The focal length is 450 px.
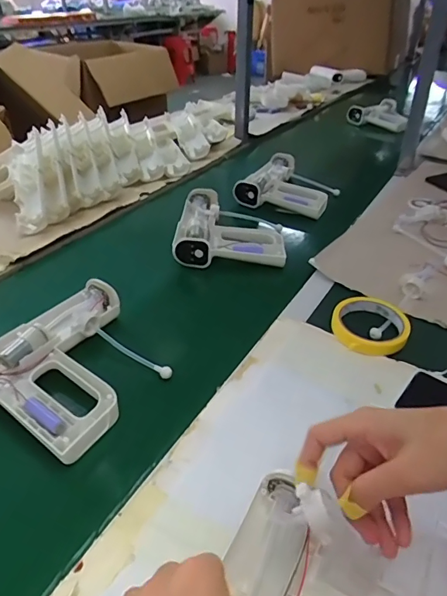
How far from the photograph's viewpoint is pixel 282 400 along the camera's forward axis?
1.592ft

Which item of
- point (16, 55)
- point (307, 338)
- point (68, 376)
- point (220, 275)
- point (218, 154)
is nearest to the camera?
point (68, 376)

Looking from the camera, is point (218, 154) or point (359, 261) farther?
point (218, 154)

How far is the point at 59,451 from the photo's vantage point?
1.382ft

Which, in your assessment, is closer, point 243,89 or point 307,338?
point 307,338

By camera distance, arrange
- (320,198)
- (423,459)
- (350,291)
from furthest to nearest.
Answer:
(320,198)
(350,291)
(423,459)

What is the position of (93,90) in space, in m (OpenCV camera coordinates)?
(-0.599, -0.954, 2.073)

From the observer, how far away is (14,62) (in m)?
1.59

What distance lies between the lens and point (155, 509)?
37.9 cm

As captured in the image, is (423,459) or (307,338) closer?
(423,459)

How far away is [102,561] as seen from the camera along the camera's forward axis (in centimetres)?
34.6

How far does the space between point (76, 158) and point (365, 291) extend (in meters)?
0.66

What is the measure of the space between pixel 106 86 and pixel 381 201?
6.595 feet

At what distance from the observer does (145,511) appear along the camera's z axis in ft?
1.24

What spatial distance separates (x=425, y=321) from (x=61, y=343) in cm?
47.2

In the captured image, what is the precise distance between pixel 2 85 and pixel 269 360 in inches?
63.95

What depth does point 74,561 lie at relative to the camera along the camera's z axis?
361 millimetres

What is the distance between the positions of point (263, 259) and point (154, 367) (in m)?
0.28

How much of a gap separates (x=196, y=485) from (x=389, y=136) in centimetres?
128.5

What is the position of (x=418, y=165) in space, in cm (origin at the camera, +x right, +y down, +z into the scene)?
(45.4, -30.8, 105.1)

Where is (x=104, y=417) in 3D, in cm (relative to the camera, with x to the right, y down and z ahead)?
(-12.1, 12.2, 45.8)

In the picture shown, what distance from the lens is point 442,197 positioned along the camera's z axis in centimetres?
87.6

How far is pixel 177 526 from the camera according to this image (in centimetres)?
36.7
